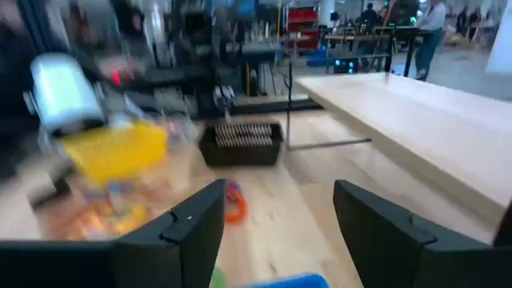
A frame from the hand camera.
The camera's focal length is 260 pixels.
Query: Distance, please: fingertips to the black bin at column 246, row 145. Use mm.
Result: It measures 348 mm.
Query: In this image, is the yellow bin at column 126, row 150 less than 900 mm from the tips of the fingers? Return a boolean.
Result: true
